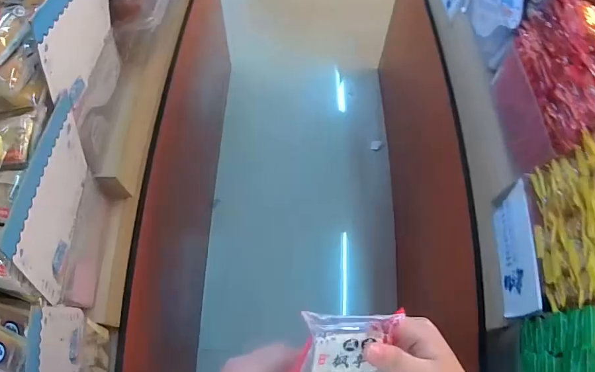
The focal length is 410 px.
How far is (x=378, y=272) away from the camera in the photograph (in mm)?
1663

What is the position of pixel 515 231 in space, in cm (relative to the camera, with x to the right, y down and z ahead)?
(40.2, 8.7, 66.8)

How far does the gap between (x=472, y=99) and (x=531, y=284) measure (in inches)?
18.52

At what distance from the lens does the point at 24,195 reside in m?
0.404

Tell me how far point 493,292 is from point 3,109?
0.924m

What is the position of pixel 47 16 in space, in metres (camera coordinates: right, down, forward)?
(-0.306, -0.207, 0.400)

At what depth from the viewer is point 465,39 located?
92.3cm

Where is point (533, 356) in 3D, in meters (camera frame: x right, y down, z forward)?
(0.407, 0.295, 0.568)

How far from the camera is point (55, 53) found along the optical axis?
446 millimetres

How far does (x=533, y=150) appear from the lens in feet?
2.013

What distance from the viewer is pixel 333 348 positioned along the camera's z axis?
0.915 feet

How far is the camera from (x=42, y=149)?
1.457ft

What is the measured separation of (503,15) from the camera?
701 millimetres

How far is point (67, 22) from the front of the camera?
0.455 metres
